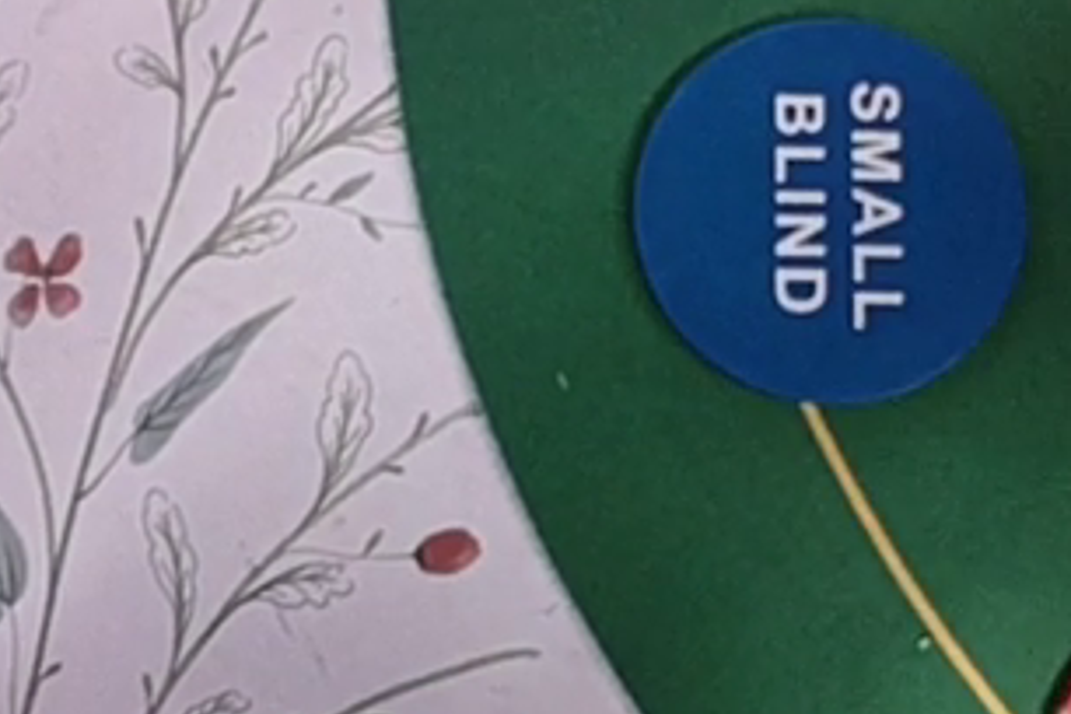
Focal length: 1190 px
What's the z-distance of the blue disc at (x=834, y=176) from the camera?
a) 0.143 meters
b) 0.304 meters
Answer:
a) 0.143 meters
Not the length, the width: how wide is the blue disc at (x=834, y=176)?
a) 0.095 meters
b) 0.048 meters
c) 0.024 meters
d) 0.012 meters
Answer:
b) 0.048 meters
